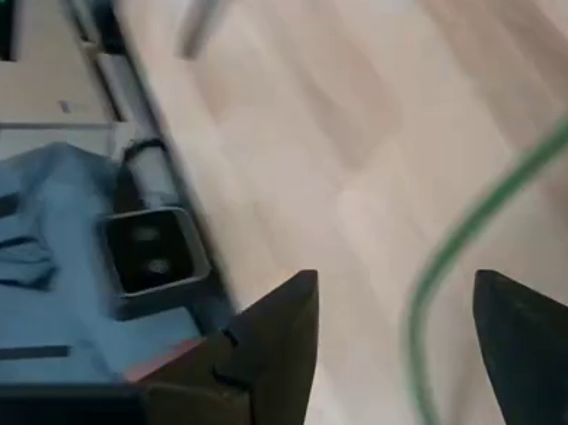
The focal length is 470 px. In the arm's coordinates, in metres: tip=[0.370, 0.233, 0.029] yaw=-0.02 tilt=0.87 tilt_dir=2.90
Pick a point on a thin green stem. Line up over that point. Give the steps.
Thin green stem: at (453, 243)
Where the gripper would land: (474, 259)
Offset right in the image ≈ -0.007 m
Offset up in the image ≈ 0.003 m
Image right, in the arm's axes = (cos(yaw), sin(yaw)) = (cos(-0.02), sin(-0.02)) = (1.000, -0.020)
Image up, in the arm's axes = (-sin(yaw), cos(yaw)) = (0.020, 1.000)
Move = offset right * image right + offset up * image up = -0.007 * (1.000, -0.020) + 0.003 * (0.020, 1.000) = (-0.007, 0.003) m
New position = tip + move = (0.370, 0.233) + (-0.007, 0.003) = (0.363, 0.236) m
Distance to move = sqrt((-0.007)^2 + 0.003^2) = 0.008 m
Lined up already (within 0.02 m)? 0.008 < 0.02, so yes
